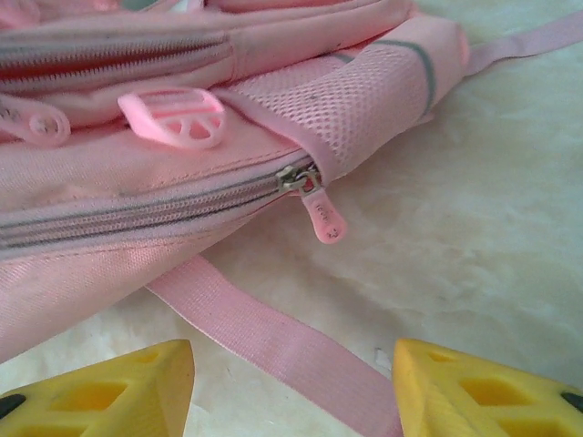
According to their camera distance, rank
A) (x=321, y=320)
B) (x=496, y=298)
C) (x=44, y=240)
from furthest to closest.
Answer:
(x=321, y=320)
(x=496, y=298)
(x=44, y=240)

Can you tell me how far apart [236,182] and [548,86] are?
20.9 centimetres

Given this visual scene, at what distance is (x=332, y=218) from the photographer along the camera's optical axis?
0.523 feet

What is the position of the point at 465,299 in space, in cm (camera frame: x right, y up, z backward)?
(8.6, -3.8, -17.6)

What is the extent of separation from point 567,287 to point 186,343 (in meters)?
0.168

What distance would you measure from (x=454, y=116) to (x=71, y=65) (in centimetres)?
21.7

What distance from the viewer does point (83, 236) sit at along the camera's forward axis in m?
0.120

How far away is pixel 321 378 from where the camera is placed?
146mm

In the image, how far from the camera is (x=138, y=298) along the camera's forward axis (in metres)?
0.278

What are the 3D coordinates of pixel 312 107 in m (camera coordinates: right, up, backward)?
(0.009, 0.048, -0.150)

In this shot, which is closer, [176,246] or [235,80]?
[176,246]

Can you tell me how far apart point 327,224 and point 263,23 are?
0.104 metres

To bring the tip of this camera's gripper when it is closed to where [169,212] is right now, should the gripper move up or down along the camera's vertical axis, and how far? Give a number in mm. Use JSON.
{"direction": "up", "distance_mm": 39}

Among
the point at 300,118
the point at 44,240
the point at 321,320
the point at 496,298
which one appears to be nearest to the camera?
the point at 44,240

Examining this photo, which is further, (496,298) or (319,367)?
(496,298)

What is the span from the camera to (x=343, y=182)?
24.8 centimetres

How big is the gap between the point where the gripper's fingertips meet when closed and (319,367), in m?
0.060

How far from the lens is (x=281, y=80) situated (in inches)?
6.74

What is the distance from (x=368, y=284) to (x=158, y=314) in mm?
154

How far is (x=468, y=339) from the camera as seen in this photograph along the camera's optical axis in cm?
16.7

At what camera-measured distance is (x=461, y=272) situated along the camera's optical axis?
0.184m

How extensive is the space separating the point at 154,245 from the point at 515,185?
0.612 ft

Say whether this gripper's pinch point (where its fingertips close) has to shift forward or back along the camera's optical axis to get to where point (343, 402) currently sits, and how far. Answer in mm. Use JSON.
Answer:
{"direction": "forward", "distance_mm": 51}

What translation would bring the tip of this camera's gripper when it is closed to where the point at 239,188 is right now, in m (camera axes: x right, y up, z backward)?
(-0.020, 0.048, -0.041)

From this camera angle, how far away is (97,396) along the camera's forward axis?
2.80 inches

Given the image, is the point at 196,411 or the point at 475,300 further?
the point at 196,411

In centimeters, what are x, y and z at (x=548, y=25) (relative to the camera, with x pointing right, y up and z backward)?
(17.4, 13.3, -24.1)
